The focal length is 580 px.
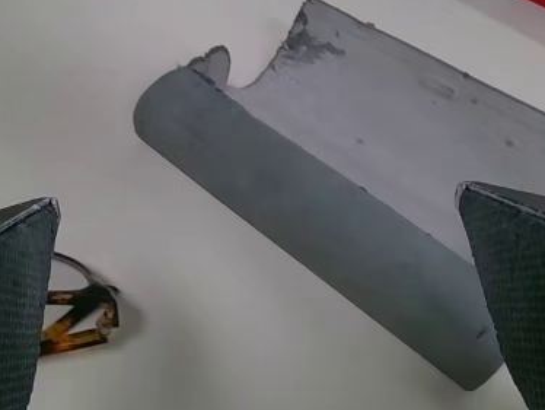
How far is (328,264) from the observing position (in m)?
0.205

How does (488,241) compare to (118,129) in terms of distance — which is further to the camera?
(118,129)

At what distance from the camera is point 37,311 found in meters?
0.086

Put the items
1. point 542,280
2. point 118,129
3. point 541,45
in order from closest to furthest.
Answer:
point 542,280 < point 118,129 < point 541,45

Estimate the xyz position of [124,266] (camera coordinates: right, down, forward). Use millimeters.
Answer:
(-50, 21, 191)

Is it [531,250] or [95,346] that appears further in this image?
[95,346]

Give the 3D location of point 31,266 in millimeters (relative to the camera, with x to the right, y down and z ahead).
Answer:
(-37, 9, 85)

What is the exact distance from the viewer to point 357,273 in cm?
20.0

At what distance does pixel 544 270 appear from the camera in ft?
0.270

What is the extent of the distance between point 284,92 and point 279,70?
0.012m

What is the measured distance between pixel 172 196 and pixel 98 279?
0.049 meters

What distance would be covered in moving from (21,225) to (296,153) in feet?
0.449

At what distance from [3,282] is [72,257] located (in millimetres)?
118

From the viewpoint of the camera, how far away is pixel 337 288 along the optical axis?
0.206m

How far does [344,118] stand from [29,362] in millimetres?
208

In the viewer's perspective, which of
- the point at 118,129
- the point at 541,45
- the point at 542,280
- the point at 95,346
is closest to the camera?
the point at 542,280

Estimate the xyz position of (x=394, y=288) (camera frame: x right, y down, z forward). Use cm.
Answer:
(3.9, 2.7, 19.5)

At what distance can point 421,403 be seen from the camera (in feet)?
0.610

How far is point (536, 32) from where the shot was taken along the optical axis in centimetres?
43.5

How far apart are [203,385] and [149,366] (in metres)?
0.017

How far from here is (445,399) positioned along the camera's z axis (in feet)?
0.620

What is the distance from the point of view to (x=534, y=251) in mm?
85

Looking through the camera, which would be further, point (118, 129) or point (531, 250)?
point (118, 129)
